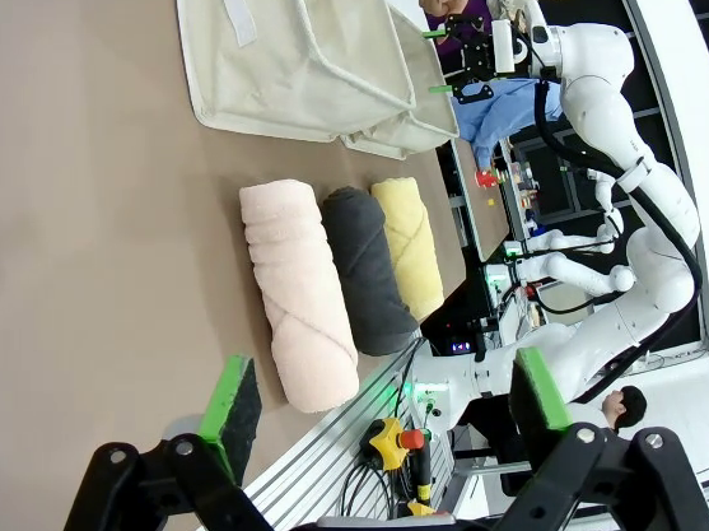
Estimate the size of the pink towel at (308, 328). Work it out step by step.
Physical size ≈ 21.2 cm
Opposite edges: (272, 182), (328, 408)
Size in the image = √((328 − 272)² + (408 − 182)²) = 233 px
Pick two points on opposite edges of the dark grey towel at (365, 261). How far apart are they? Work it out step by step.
Physical size ≈ 20.6 cm
Opposite edges: (346, 187), (390, 351)
Size in the image = √((390 − 346)² + (351 − 187)²) = 170 px
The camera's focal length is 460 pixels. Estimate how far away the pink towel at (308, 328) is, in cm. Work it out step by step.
Distance from the camera = focal length × physical size / size in the image = 460 × 21.2 / 233 = 41.9 cm
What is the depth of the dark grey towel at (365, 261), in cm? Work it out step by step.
Distance from the camera = focal length × physical size / size in the image = 460 × 20.6 / 170 = 55.7 cm
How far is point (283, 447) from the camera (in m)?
0.404
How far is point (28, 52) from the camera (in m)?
0.239
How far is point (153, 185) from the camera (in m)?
0.338
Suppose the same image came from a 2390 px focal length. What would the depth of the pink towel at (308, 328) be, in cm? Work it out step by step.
Distance from the camera = focal length × physical size / size in the image = 2390 × 21.2 / 233 = 217.5 cm
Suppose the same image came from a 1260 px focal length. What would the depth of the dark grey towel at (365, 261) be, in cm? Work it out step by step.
Distance from the camera = focal length × physical size / size in the image = 1260 × 20.6 / 170 = 152.7 cm
